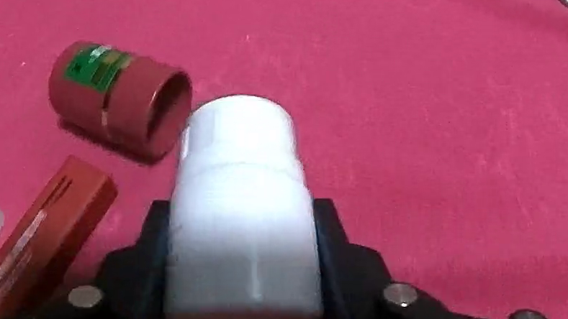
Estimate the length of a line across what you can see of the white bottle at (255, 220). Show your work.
True size ≈ 3.3 cm
Edges: (170, 220), (313, 220)
Size in pixels = 313 - 170 = 143 px
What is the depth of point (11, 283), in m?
0.105
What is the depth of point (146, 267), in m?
0.088
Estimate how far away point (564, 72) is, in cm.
15.6
